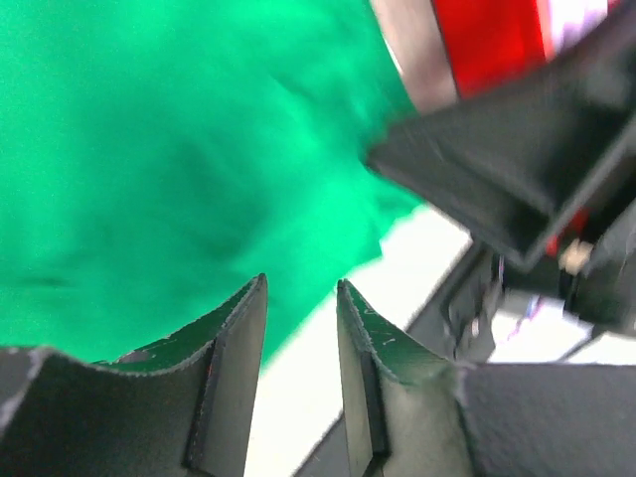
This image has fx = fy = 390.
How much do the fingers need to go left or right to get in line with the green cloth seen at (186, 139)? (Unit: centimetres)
left by 5.4 centimetres
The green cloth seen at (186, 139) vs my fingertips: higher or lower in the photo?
higher
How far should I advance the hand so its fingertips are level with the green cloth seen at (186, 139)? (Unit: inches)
around 2.5 inches
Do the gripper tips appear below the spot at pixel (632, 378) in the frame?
no
